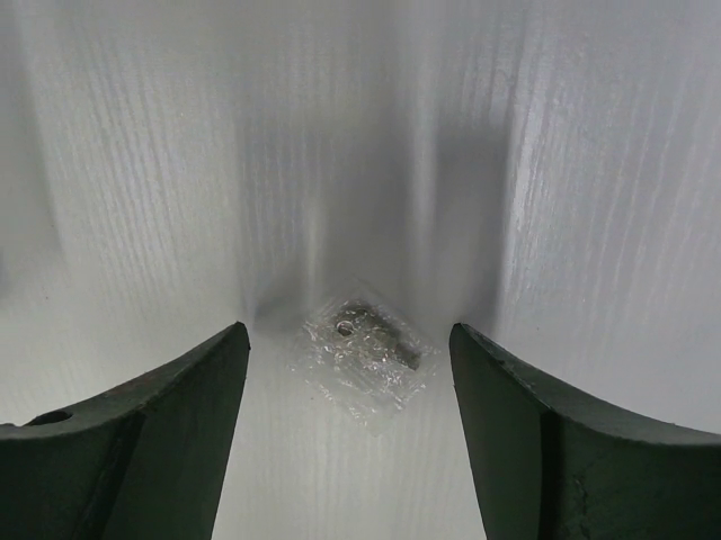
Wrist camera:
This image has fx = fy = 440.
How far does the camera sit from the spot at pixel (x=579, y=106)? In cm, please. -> Approximately 12 cm.
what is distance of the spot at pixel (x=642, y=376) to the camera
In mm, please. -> Its depth is about 152 mm.
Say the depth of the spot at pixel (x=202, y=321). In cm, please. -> 16 cm.
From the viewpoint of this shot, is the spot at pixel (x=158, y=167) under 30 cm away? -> yes
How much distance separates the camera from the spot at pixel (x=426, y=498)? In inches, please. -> I'd say 7 in.
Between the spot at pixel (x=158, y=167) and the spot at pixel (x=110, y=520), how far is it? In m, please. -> Estimated: 0.10 m.
